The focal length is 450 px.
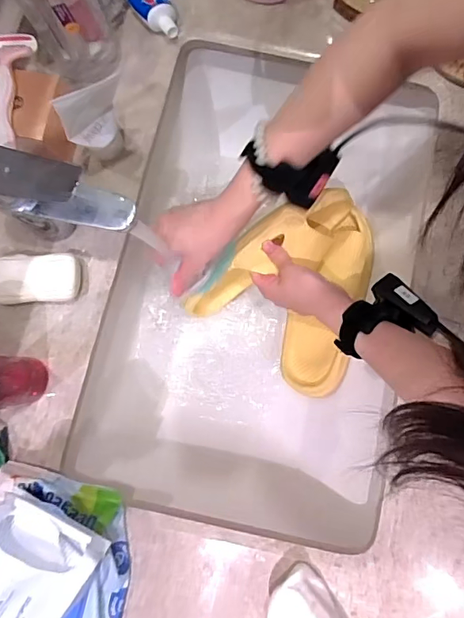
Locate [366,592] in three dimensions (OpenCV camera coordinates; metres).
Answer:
(0.125, 0.258, 0.432)

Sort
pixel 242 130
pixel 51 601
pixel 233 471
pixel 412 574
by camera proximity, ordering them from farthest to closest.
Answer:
pixel 242 130 > pixel 233 471 > pixel 412 574 > pixel 51 601

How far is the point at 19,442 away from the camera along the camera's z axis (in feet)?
1.537

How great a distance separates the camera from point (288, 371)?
0.585 m

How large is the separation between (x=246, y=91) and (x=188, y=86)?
0.080 meters

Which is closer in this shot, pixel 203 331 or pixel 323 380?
pixel 323 380

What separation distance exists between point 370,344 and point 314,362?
17.8 cm

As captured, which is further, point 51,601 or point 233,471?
point 233,471

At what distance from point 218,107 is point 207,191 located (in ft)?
0.399

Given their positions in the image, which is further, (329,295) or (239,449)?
(239,449)

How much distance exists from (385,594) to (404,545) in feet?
0.148

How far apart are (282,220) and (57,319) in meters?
0.263

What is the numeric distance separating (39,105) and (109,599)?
0.456 metres

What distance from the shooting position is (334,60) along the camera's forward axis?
0.315 meters

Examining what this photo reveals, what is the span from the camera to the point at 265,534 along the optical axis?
0.462 meters

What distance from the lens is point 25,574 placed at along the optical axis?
1.192 feet

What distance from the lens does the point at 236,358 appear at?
2.077 ft

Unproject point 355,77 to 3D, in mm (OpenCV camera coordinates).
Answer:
(91, -171, 312)

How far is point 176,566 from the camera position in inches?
17.72

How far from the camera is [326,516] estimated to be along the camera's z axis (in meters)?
0.506

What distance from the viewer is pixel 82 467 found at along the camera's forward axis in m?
0.530

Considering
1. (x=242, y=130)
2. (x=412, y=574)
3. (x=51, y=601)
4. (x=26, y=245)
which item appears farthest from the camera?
(x=242, y=130)

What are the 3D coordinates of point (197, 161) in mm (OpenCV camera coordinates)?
(-49, -217, 651)
